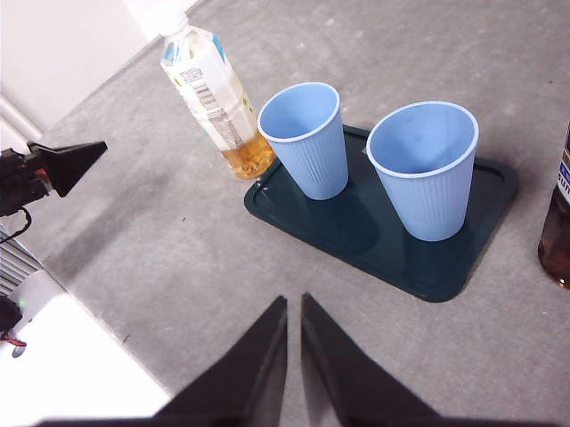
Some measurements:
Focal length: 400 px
Does a leftward nudge carry the dark tea bottle near [555, 240] away from the centre or toward the centre of the image?
Answer:
Toward the centre.
In a left-right flipped copy of this picture, which side would the dark tea bottle near [555, 240] be on relative to the blue cup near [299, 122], left or right?
Answer:
Left.
If the camera were focused on the blue cup, would switching to the dark tea bottle near [555, 240] mean focusing nearer?
Answer:
Yes.
Calling sorted(objects, key=lambda o: o.y) on pixel coordinates with y pointing down, which is last, the blue cup or the dark tea bottle near [555, 240]?
Answer:
The dark tea bottle.
